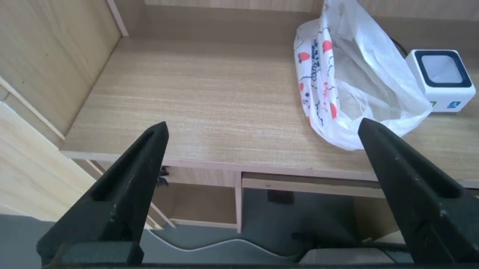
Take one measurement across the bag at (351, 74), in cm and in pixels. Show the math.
Physical size ≈ 21.7 cm
Edge pixels: (302, 103), (396, 49)
Size in pixels = √((396 - 302)² + (103 - 49)²) = 108 px
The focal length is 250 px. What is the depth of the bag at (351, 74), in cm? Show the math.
Distance = focal length · physical size / size in pixels = 250 · 21.7 / 108 = 50.2 cm
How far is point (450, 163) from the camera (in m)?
0.426
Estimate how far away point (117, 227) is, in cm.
7.8
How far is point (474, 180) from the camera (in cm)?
40.9
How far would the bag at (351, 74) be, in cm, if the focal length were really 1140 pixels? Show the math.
Distance = focal length · physical size / size in pixels = 1140 · 21.7 / 108 = 229.1 cm
